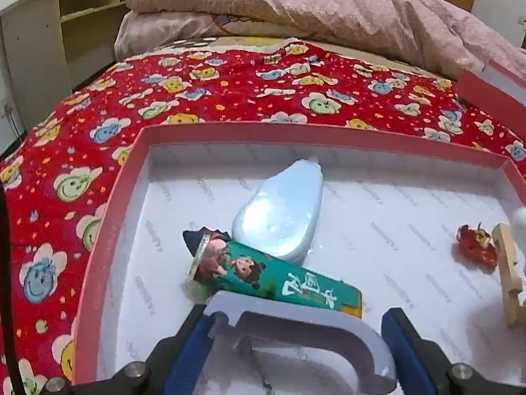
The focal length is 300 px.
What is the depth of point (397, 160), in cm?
19.5
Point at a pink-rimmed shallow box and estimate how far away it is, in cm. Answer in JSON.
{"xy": [398, 196], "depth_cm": 19.2}
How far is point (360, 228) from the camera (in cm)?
17.3
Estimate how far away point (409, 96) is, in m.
0.348
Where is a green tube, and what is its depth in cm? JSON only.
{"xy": [224, 264], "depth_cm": 11.9}
